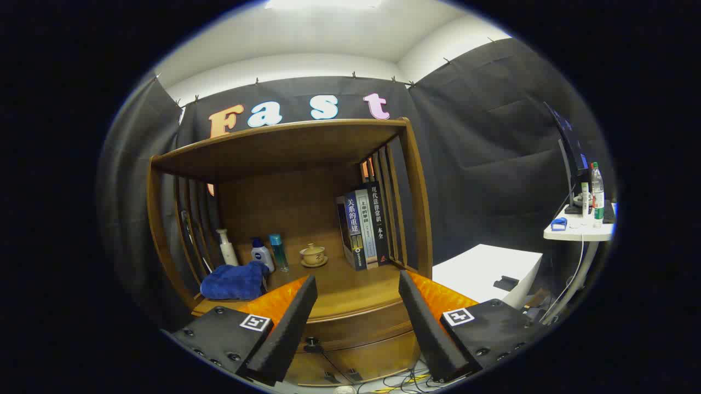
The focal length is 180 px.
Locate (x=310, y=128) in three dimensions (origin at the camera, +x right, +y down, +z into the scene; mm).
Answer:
(-84, -149, 298)

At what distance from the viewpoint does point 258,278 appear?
13.98 inches

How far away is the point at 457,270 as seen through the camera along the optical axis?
603mm

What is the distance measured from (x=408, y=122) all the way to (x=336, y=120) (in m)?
0.162

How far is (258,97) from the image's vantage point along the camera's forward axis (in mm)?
946

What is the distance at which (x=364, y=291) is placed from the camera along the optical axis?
37.4cm

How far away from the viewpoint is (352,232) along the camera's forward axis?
47.4 cm

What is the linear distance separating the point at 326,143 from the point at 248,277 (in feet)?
1.421

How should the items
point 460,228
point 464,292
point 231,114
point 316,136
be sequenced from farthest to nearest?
point 460,228
point 231,114
point 464,292
point 316,136

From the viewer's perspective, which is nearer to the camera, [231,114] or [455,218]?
[231,114]

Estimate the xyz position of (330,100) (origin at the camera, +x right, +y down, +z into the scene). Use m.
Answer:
(-0.193, -0.869, 1.158)

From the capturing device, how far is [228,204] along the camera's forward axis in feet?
1.764

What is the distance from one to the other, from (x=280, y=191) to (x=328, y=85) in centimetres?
118.4

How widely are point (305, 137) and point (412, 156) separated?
0.222m

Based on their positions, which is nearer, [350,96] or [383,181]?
[383,181]

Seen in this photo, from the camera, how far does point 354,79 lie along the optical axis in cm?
124.0

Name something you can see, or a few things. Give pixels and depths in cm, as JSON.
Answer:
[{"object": "desk", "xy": [350, 293], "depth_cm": 37.2}, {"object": "blue cloth", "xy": [234, 281], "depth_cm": 31.1}]

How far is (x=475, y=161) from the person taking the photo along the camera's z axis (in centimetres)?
103.3
